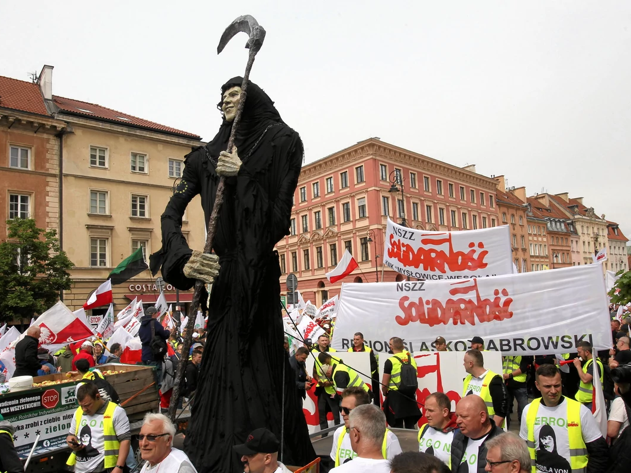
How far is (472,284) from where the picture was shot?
9.16m

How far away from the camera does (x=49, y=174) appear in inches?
1323

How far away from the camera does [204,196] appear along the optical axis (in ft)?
12.9

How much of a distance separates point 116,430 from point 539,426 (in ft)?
12.3

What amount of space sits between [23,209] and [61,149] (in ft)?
14.4

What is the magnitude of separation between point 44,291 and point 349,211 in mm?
30517

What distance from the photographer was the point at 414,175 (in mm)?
55913

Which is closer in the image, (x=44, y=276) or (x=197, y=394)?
(x=197, y=394)

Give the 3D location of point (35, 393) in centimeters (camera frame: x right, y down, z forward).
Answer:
(-354, 198, 692)

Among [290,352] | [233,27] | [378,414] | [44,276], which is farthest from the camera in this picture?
[44,276]

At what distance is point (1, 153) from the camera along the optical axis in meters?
31.9

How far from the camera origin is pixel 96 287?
34.4 meters

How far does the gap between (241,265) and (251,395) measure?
819 mm

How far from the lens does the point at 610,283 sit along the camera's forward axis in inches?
764

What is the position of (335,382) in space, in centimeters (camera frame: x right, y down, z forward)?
(30, 215, 809)

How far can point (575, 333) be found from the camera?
8.12m

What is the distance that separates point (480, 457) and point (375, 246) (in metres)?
45.1

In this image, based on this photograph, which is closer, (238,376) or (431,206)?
(238,376)

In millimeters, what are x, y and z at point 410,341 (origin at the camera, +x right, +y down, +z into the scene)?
(1656, 1837, 9600)

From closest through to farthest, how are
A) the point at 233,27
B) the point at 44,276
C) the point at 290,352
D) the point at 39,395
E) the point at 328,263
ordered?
1. the point at 233,27
2. the point at 39,395
3. the point at 290,352
4. the point at 44,276
5. the point at 328,263

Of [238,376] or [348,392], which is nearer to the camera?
[238,376]

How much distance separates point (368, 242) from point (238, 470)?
46.8 meters

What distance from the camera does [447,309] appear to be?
9360 millimetres
